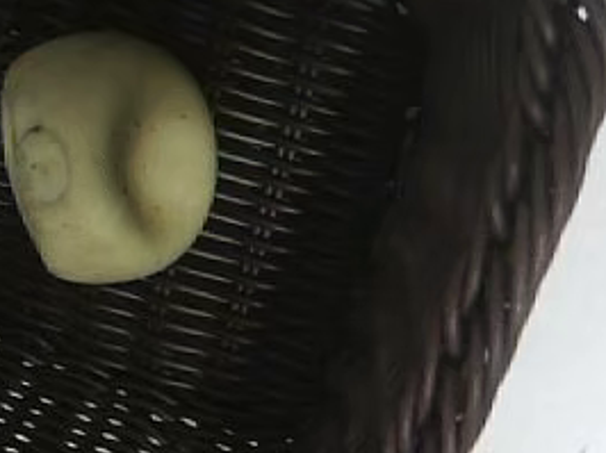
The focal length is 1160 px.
Question: Pixel [440, 1] nearer to the lens than pixel [490, 212]? Return a boolean.
Answer: false

Question: What's the depth to pixel [279, 78] in inches? Just the number.
Answer: 12.5

Question: which of pixel [424, 92] and pixel [522, 110] does the camera see from farther away
Answer: pixel [424, 92]

